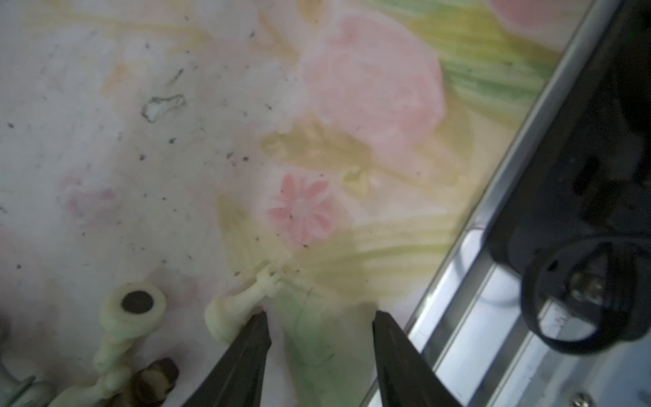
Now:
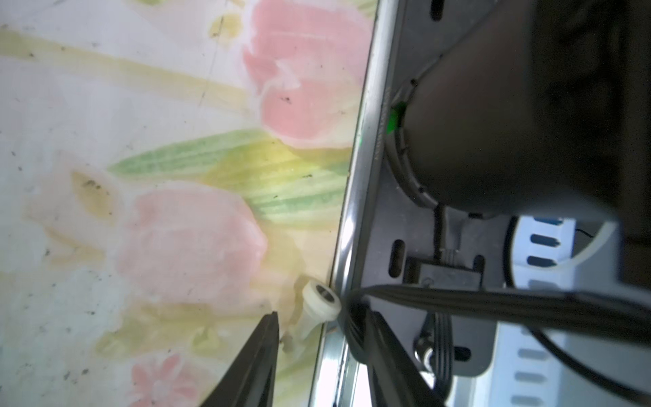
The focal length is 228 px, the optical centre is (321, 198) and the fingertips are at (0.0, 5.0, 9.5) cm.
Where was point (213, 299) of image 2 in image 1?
[377, 144]
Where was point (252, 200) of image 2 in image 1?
[446, 64]
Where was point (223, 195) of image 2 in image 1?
[421, 48]
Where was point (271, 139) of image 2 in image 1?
[486, 11]
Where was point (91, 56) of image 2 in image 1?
out of view
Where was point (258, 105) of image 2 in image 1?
out of view
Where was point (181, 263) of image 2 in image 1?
[360, 96]
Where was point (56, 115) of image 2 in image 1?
out of view
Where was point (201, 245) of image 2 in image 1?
[384, 87]
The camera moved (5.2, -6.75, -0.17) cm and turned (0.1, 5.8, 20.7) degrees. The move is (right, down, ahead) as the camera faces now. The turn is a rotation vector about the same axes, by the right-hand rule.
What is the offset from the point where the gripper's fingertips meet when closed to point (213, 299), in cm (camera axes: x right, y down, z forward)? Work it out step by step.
Same point in image 1: (377, 144)
Lens distortion: small
Corrected for the turn = (377, 144) rotated by (-0.1, -5.8, -20.7) degrees = (331, 133)
Parallax in y = 133 − 299 = -166 px
Pixels from centre = 133 − 198 = -65 px
Depth = (focal length × move down − pixels from centre × move ahead) ÷ parallax = (228 × (-6.75) − (-65) × (-0.17)) ÷ (-166) = (-1539 − 11.05) ÷ (-166) = -1550.05 ÷ (-166) = 9.3 cm
Right of the camera ≈ -4.4 cm
Down from the camera ≈ 3.9 cm
From the fingertips = (right, down, depth) − fingertips = (-4.4, 3.9, 9.3) − (0.0, 5.0, 9.5) = (-4.4, -1.1, -0.2) cm
Between the fingers? maybe
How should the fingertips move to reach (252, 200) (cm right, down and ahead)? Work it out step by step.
Same point in image 1: (446, 64)
Lens distortion: small
Corrected for the turn = (446, 64) rotated by (-0.1, -5.8, -20.7) degrees = (366, 39)
Parallax in y = 39 − 200 = -161 px
Pixels from centre = 39 − 198 = -159 px
Depth = (focal length × move down − pixels from centre × move ahead) ÷ parallax = (228 × (-6.75) − (-159) × (-0.17)) ÷ (-161) = (-1539 − 27.03) ÷ (-161) = -1566.03 ÷ (-161) = 9.7 cm
Right of the camera = (x − centre x) × depth ÷ focal length = (252 − 321) × 9.7 ÷ 228 = -2.9 cm
Down from the camera = (y − centre y) × depth ÷ focal length = (200 − 198) × 9.7 ÷ 228 = 0.1 cm
From the fingertips = (right, down, depth) − fingertips = (-2.9, 0.1, 9.7) − (0.0, 5.0, 9.5) = (-2.9, -4.9, 0.2) cm
Between the fingers? no
